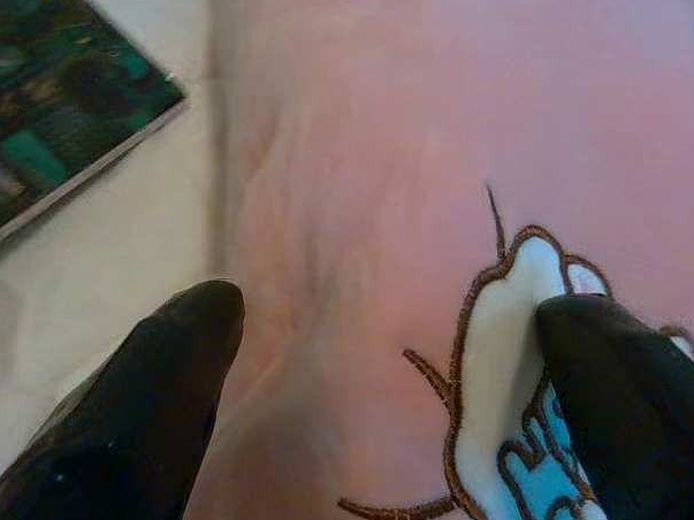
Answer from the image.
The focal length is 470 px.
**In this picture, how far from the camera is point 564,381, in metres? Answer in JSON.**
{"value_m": 0.084}

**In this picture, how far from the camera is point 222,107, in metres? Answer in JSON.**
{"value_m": 0.238}

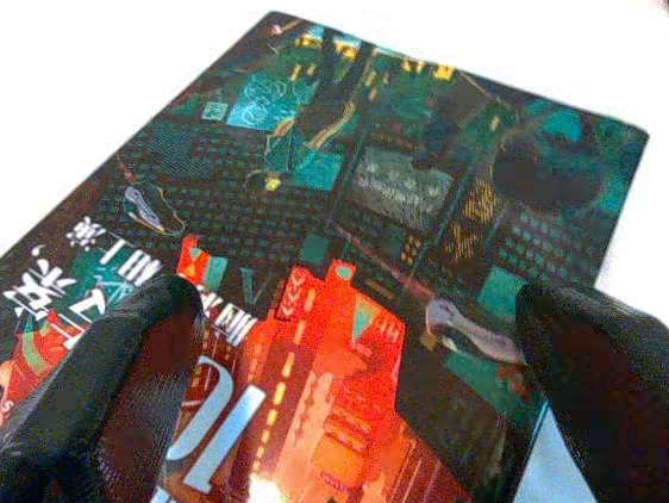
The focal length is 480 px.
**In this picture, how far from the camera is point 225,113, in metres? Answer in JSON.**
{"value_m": 0.155}

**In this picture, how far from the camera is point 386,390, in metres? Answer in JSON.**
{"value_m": 0.105}

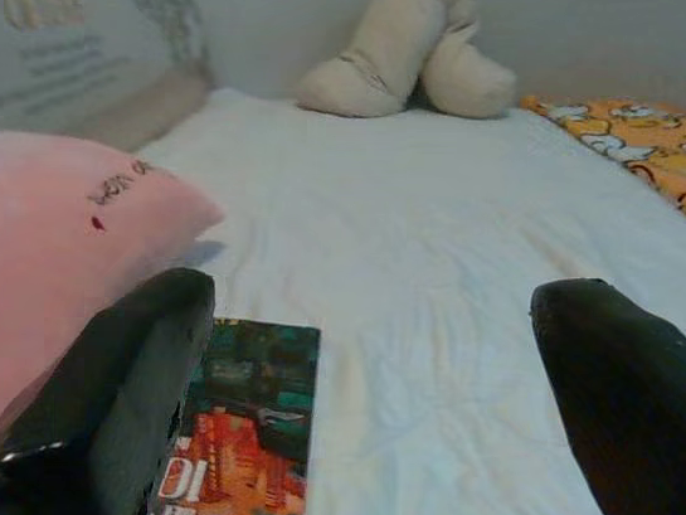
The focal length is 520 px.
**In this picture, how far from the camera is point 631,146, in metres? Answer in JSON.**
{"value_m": 0.950}

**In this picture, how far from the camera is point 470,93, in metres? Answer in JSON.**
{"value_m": 1.098}

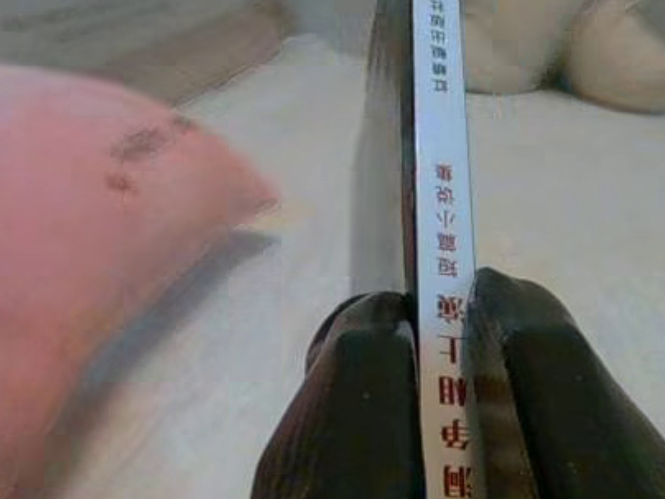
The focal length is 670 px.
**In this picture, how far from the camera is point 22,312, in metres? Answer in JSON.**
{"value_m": 0.266}

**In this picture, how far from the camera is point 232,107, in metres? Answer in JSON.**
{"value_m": 0.838}

